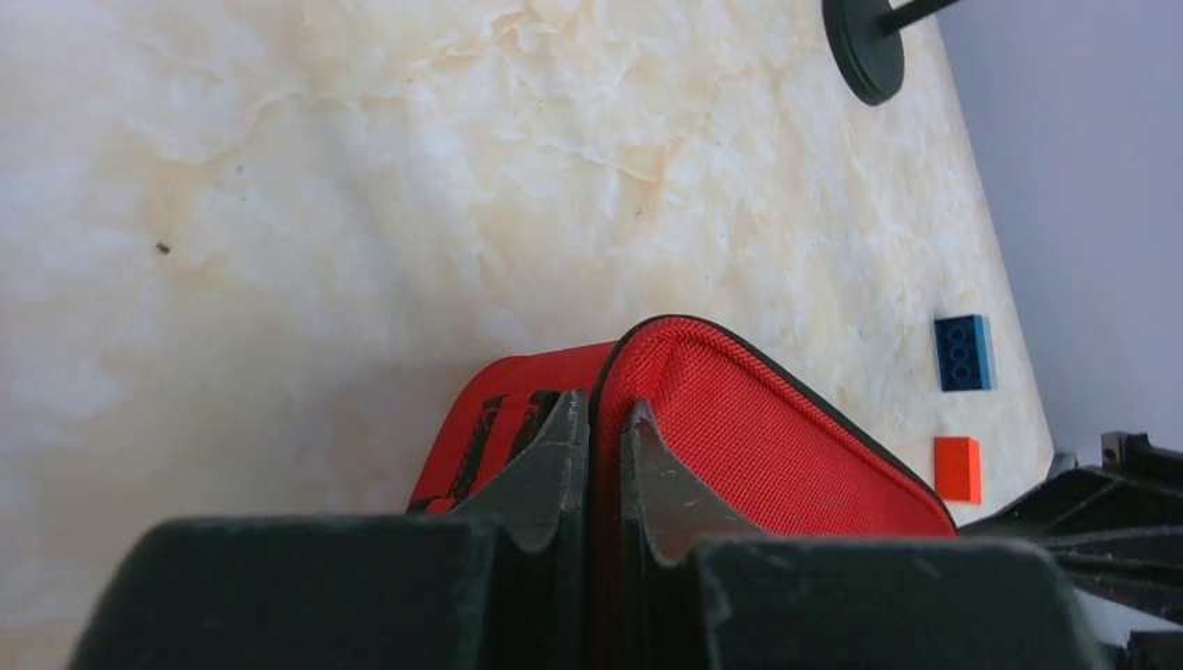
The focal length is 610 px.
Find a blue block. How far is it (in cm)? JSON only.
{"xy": [963, 331], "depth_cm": 50.5}
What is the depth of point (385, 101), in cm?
21.2
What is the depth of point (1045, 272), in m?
0.707
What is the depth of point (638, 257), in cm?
28.6
